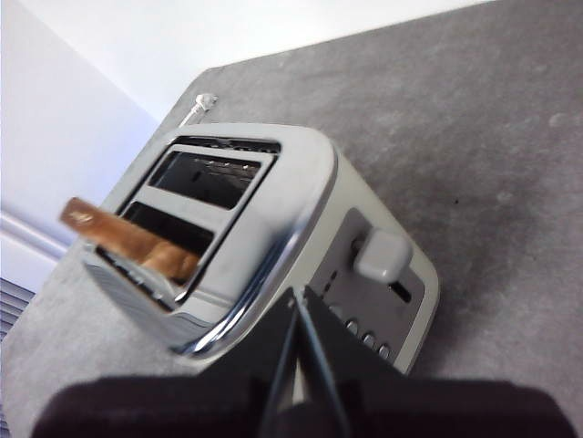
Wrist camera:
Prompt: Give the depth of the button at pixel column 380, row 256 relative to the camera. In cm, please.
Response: The camera is 22.0 cm from the button at pixel column 380, row 256.

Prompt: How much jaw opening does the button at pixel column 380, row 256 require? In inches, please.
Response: I'd put it at 1.0 in.

